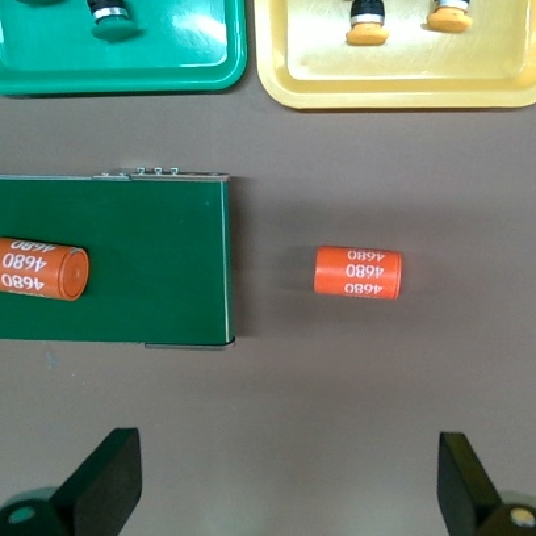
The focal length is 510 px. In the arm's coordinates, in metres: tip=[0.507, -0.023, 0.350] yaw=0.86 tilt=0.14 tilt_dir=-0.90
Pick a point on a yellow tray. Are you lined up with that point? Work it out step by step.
Yellow tray: at (506, 61)
Spot straight below the gripper: (322, 230)
Offset right in the picture ≈ 0.171 m
Offset up in the picture ≈ 0.157 m
Picture right, in the arm's axes = (cos(yaw), sin(yaw)) = (cos(0.86), sin(0.86)) = (0.652, 0.758)
Picture up, in the arm's axes = (-sin(yaw), cos(yaw)) = (-0.758, 0.652)
Move = offset right * picture right + offset up * picture up = 0.171 * (0.652, 0.758) + 0.157 * (-0.758, 0.652) = (-0.008, 0.232) m
Target = tip + move = (0.507, -0.023) + (-0.008, 0.232) = (0.499, 0.209) m
Distance to move = sqrt((-0.008)^2 + 0.232^2) = 0.232 m
Lined up (within 0.02 m)? 0.232 >= 0.02, so no
